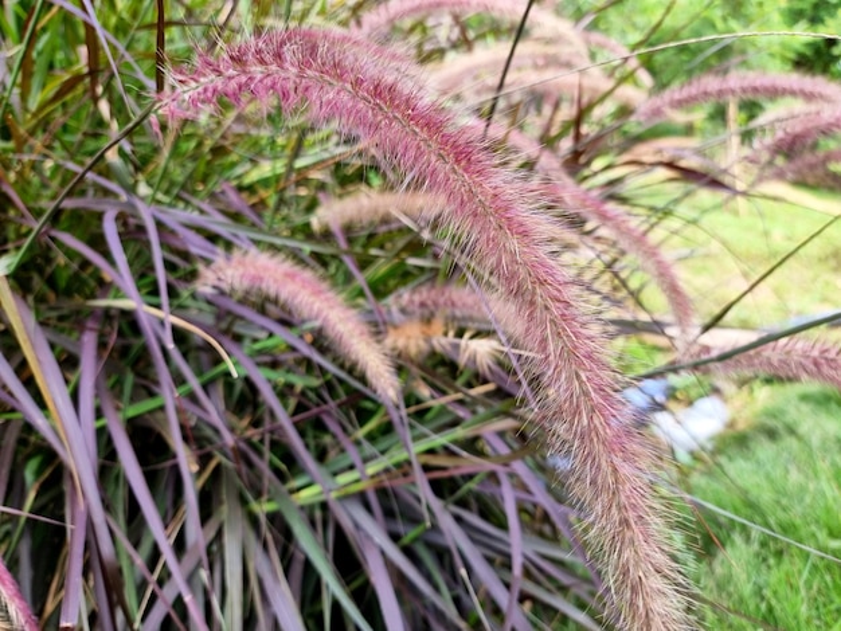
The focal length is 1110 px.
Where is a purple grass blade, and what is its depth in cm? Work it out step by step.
Location: (167, 385)
Edge pixels: (110, 212), (195, 611)
Size in pixels = √((195 - 110)² + (611 - 212)²) = 408 px
True size ≈ 18.3 cm
Depth = focal length · true size / size in pixels = 1110 · 18.3 / 408 = 49.8 cm
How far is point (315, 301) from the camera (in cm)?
51.2
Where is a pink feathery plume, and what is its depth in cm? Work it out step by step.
Location: (503, 270)
Edge pixels: (301, 28), (688, 624)
Size in pixels = √((688 - 301)² + (624 - 28)²) = 711 px
True size ≈ 24.0 cm
Depth = focal length · true size / size in pixels = 1110 · 24.0 / 711 = 37.5 cm
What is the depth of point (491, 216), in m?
0.37
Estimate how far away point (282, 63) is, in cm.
39.7
